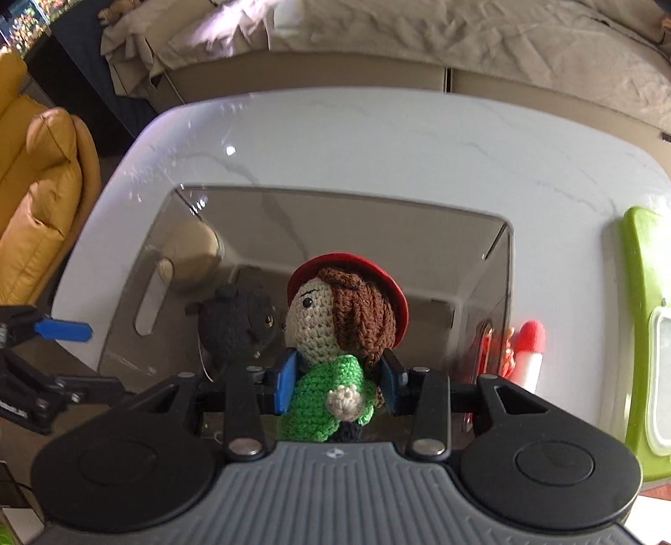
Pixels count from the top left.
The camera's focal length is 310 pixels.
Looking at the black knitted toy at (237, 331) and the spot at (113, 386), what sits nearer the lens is the spot at (113, 386).
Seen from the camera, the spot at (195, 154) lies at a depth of 50.6 centimeters.
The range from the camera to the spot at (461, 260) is 24.8 centimeters.
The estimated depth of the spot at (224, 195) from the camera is 25.2 centimeters.
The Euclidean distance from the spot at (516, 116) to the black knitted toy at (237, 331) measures 54.2 centimeters.
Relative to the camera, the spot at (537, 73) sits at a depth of 59.5 centimeters.
